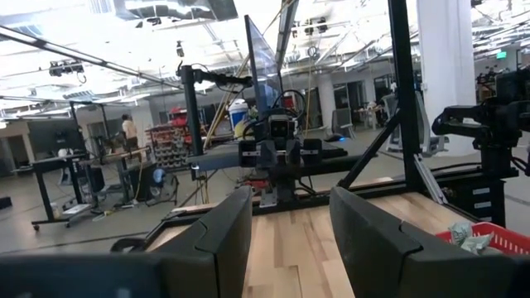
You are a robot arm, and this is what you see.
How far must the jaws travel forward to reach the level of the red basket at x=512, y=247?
Approximately 16.7cm.
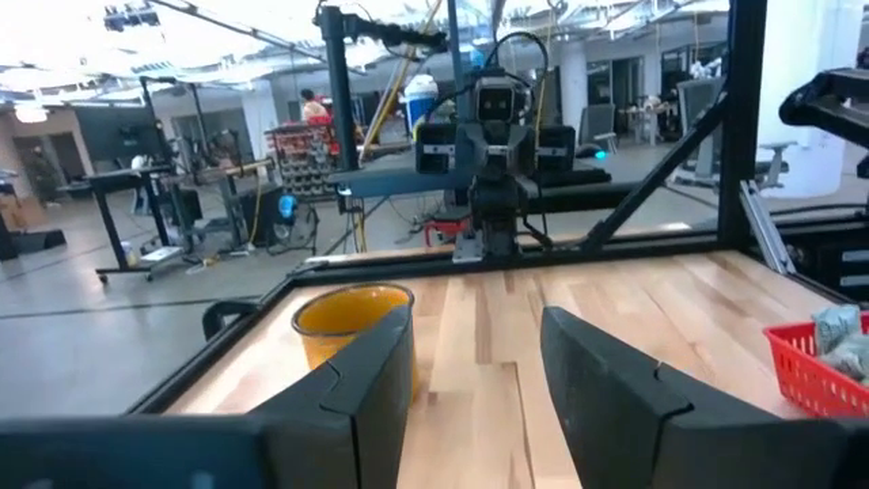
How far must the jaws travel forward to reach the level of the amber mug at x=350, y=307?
Approximately 30.4cm.
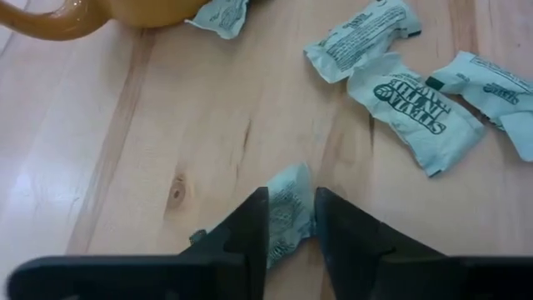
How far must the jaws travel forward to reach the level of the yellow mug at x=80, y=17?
Approximately 5.5cm.
